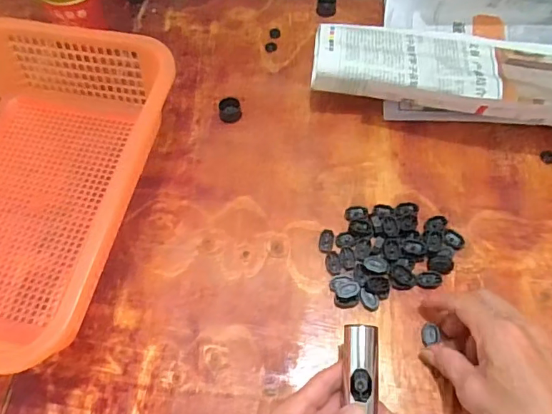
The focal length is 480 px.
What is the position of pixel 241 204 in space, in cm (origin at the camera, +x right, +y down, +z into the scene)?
(-3.6, -0.3, 48.6)

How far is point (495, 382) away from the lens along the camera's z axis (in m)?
0.337

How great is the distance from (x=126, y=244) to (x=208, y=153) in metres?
0.131

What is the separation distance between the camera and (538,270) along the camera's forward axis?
44.7cm

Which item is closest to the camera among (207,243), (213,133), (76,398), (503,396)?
(503,396)

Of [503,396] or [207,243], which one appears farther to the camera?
[207,243]

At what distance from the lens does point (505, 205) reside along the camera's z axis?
0.480 meters

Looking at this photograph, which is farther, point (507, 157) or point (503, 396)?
point (507, 157)

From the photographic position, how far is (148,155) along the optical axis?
519 mm

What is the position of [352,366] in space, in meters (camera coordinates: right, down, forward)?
(0.057, 0.121, 0.364)

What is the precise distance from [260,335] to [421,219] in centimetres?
19.0

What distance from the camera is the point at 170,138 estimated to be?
0.527 meters

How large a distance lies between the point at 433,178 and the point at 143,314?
12.52 inches

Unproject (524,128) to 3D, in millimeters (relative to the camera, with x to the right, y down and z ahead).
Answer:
(263, -83, 519)

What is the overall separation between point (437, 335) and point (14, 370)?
335 mm

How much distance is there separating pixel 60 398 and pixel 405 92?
17.12 inches

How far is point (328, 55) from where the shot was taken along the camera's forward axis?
0.492m

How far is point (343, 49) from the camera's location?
0.493 meters

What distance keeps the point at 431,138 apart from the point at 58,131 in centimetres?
41.5

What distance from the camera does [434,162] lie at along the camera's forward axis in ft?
1.659

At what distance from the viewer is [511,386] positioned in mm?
329

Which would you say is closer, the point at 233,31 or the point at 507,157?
the point at 507,157

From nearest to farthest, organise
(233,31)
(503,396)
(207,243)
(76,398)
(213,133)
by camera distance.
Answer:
(503,396) < (76,398) < (207,243) < (213,133) < (233,31)
